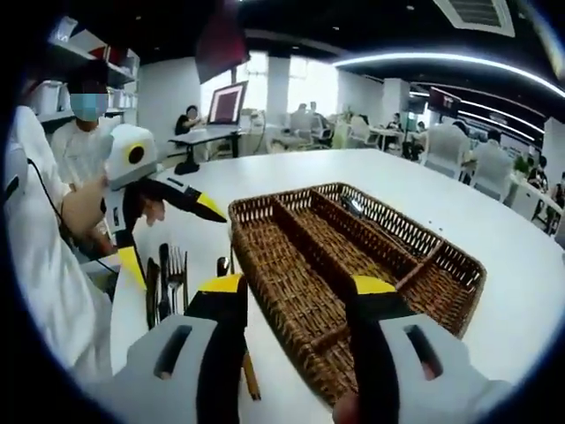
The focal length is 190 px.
Please compute the straight-line distance between point <408, 184> and point <449, 147>.
A: 13.8 feet B: 5.5 feet C: 21.9 feet D: 8.7 feet
B
Tell me the distance between point <363, 304> and point <355, 50>.
A: 10.9 feet B: 22.2 feet C: 15.6 feet D: 31.6 feet
C
Work out how far point <270, 59> is from the camera's viewpoint.
A: 23.5 feet B: 5.0 feet C: 2.3 feet D: 10.8 feet
D
Judging by depth only, is point <408, 184> nearer to the viewer than point <270, 274>?
A: No B: Yes
A
How far are point <270, 274> and point <335, 45> from each other?
A: 14.7 feet B: 24.7 feet C: 41.6 feet
A
Compare the depth of point <355, 50> and point <449, 147>. Which is farther?
A: point <449, 147> B: point <355, 50>
B
Give me the range from the camera to point <335, 45>.
A: 5.0 feet B: 9.8 feet
B
